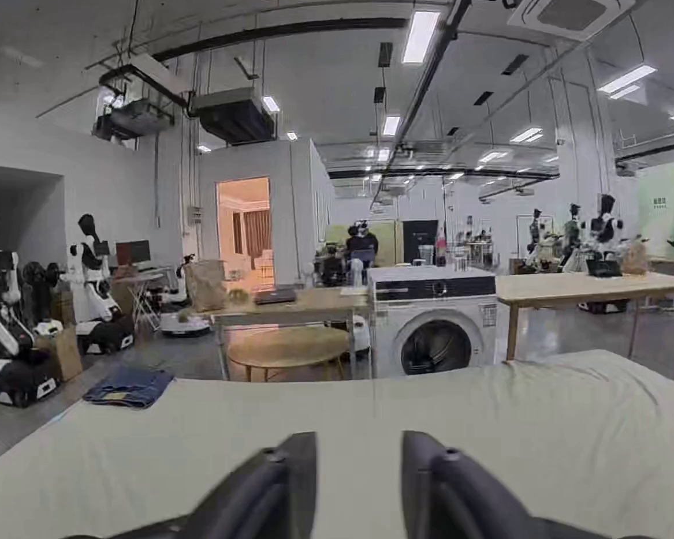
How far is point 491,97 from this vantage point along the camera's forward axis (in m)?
7.918

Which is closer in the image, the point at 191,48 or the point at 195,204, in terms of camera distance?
the point at 191,48

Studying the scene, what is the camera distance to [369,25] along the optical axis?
3.254 m

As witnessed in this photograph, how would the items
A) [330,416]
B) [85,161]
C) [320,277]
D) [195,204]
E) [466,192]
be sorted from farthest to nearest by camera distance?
[466,192] → [195,204] → [85,161] → [320,277] → [330,416]

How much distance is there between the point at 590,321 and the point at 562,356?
10.052 feet

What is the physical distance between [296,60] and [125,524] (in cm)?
781.1

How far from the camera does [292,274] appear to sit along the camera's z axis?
6422mm

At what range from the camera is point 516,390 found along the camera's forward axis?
83.1 centimetres

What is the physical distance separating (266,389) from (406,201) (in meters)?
7.468

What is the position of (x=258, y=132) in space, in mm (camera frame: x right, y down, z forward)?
(-1488, -2588, 5783)

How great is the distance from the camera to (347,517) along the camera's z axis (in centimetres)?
45.1

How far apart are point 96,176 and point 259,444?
5465mm

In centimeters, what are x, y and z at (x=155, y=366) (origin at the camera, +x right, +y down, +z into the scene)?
(-170.5, 88.0, 269.6)

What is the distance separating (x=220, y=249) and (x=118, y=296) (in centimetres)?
258.2

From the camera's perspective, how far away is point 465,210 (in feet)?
25.008

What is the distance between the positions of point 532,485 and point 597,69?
8.173 metres

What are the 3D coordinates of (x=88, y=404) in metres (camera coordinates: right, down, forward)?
(-0.813, 0.420, 0.811)

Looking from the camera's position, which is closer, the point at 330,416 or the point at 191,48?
the point at 330,416

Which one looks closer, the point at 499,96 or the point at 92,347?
the point at 92,347

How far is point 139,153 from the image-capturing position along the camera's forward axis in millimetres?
5316

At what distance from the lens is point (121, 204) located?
15.875ft

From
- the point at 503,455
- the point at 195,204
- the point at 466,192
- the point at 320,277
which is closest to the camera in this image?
the point at 503,455

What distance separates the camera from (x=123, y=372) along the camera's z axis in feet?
3.306
